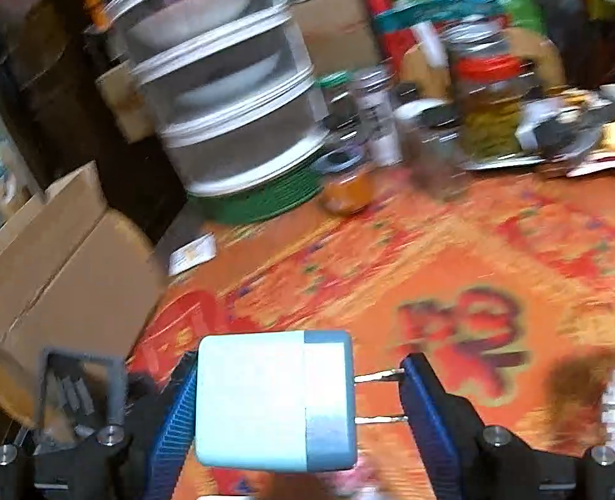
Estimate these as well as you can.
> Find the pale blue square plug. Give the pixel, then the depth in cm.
(x=274, y=401), 10 centimeters
